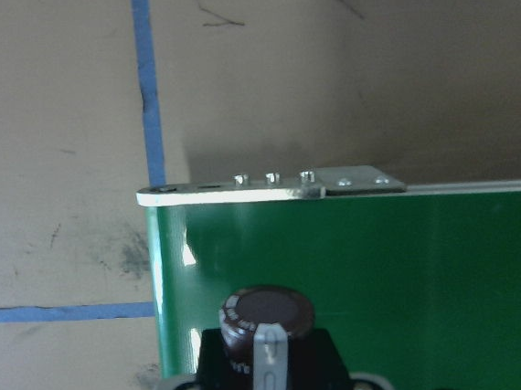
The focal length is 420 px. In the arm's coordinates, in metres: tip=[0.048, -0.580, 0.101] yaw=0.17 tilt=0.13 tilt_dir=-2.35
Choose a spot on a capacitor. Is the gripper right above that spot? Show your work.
Capacitor: at (265, 323)
Going straight down, the gripper lands at: (263, 355)
Error right in the picture ≈ 0.002 m
Error up in the picture ≈ 0.021 m
Picture right, in the arm's axes = (cos(yaw), sin(yaw)) = (cos(0.17), sin(0.17)) = (0.986, 0.169)
Picture up, in the arm's axes = (-sin(yaw), cos(yaw)) = (-0.169, 0.986)
Move = error right × picture right + error up × picture up = 0.002 × (0.986, 0.169) + 0.021 × (-0.169, 0.986) = (-0.002, 0.021) m
New position = tip + move = (0.048, -0.580) + (-0.002, 0.021) = (0.046, -0.559) m
Distance to move = √((-0.002)² + 0.021²) = 0.021 m
Lined up (within 0.02 m)? 0.021 ≥ 0.02, so no
